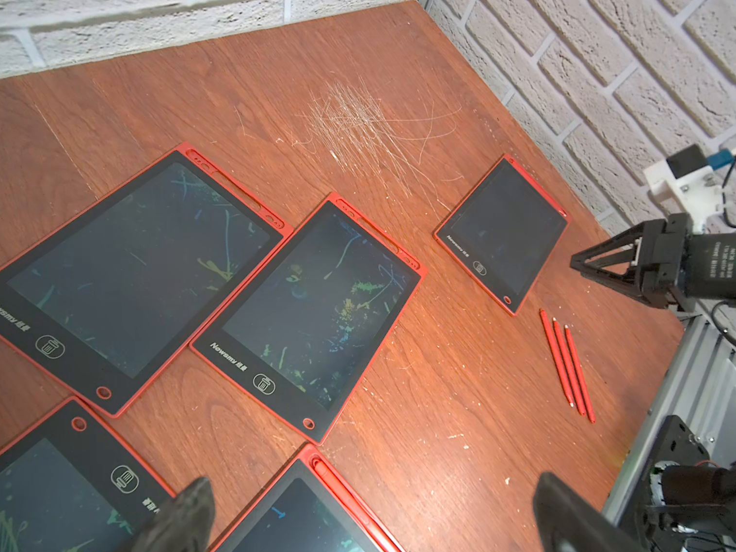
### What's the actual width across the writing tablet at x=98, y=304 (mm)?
142 mm

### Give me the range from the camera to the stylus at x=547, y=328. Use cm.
42.3 cm

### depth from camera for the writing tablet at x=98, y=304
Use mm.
273 mm

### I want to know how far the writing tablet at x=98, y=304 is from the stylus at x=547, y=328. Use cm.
47.9 cm

